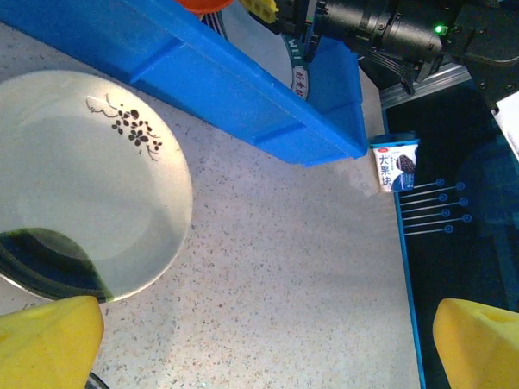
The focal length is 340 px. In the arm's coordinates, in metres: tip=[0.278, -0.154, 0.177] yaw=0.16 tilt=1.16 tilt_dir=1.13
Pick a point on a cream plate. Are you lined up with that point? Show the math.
Cream plate: at (81, 203)
Going straight down, the gripper lands at: (35, 319)
Error right in the image ≈ 0.010 m
Error up in the image ≈ 0.073 m
Image right, in the arm's axes = (cos(yaw), sin(yaw)) = (cos(0.16), sin(0.16)) = (0.987, 0.159)
Image up, in the arm's axes = (-sin(yaw), cos(yaw)) = (-0.159, 0.987)
Move = error right · image right + error up · image up = 0.010 · (0.987, 0.159) + 0.073 · (-0.159, 0.987) = (-0.002, 0.074) m
Target = tip + move = (0.278, -0.154) + (-0.002, 0.074) = (0.276, -0.080) m
Distance to move = √((-0.002)² + 0.074²) = 0.074 m
Lined up (within 0.02 m)? 0.074 ≥ 0.02, so no
